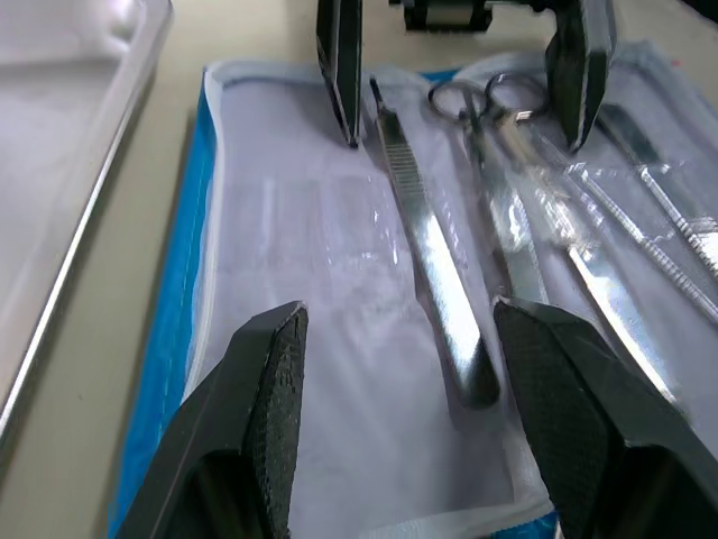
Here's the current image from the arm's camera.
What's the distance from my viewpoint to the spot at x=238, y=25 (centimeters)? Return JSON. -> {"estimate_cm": 22.2}
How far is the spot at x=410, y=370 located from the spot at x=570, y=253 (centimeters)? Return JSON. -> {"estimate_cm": 5.6}
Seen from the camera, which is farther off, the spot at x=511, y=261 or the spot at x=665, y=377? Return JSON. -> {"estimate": "spot at x=511, y=261"}
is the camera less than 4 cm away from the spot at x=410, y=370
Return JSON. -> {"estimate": false}
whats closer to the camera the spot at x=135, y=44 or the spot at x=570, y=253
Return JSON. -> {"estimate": "spot at x=570, y=253"}
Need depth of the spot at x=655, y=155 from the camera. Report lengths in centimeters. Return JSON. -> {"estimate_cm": 13.9}
